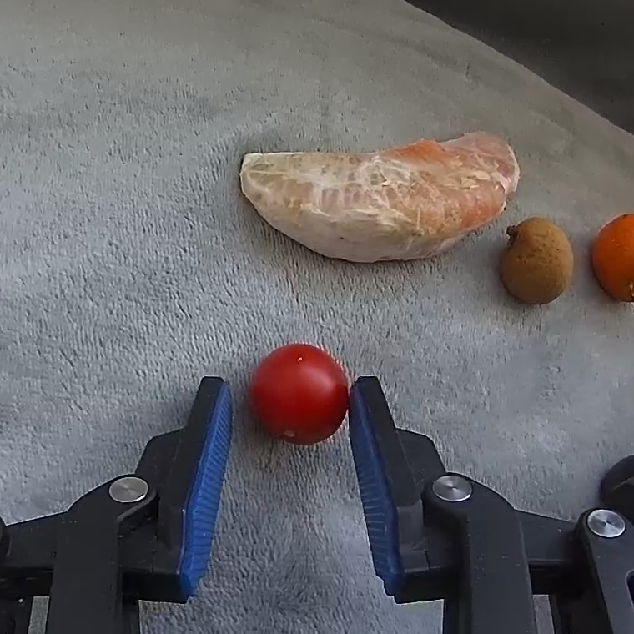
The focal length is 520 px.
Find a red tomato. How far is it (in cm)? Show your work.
Location: (299, 392)
Edges: (293, 443), (302, 344)
Size in the image = √((302 - 293)² + (443 - 344)²) = 99 px
True size ≈ 2.4 cm
Depth = focal length × true size / size in the image = 520 × 2.4 / 99 = 12.6 cm
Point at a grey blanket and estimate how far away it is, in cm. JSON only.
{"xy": [9, 207], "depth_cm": 13.0}
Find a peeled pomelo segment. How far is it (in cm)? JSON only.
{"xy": [380, 204], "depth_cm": 14.1}
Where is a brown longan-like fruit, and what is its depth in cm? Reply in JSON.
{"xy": [536, 261], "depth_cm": 15.9}
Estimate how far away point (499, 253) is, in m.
0.178
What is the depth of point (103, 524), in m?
0.068
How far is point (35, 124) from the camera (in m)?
0.142
